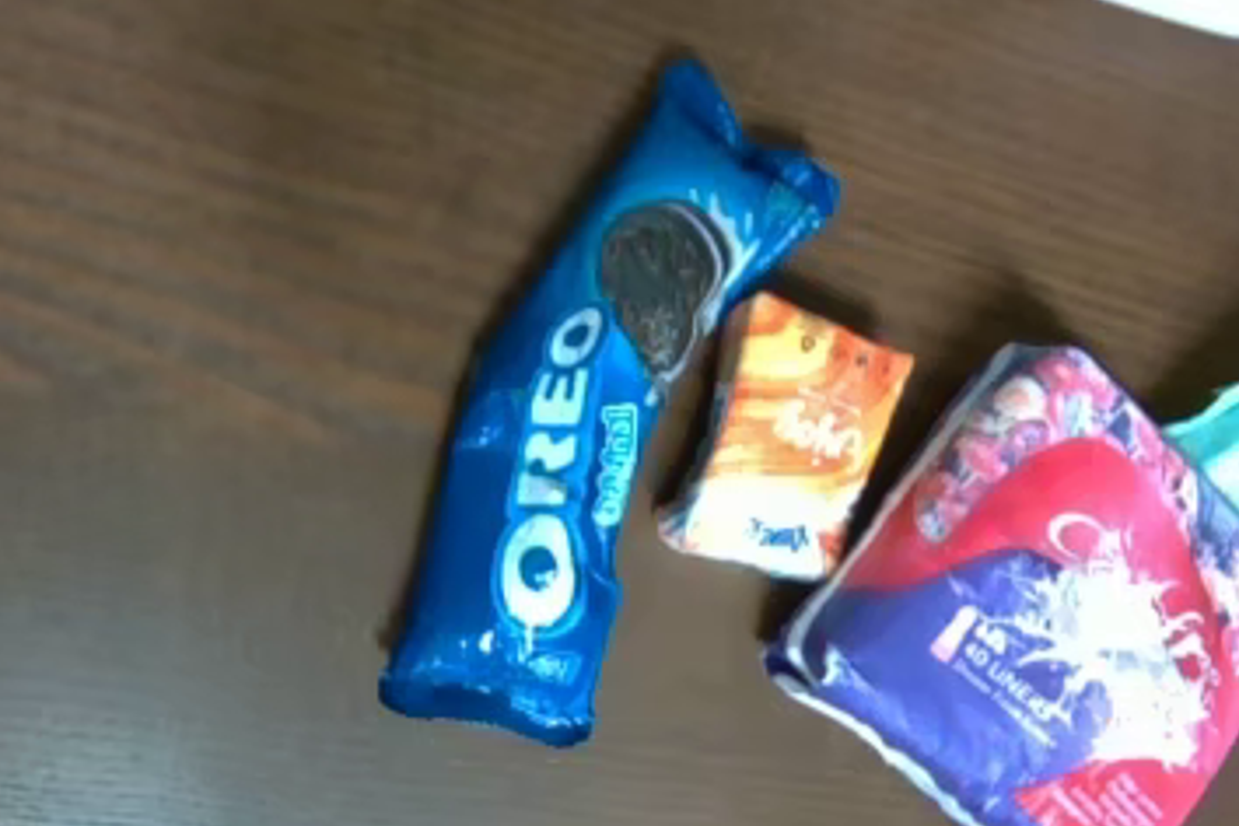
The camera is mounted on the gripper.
In a y-up frame laid over the photo, is the y component of the offset vector from the blue Oreo pack toward the orange packet at (806, 390) negative or positive?
Answer:
Negative
Which side edge of the image is the orange packet at (806, 390) not close to, right or left?
Answer:
Left
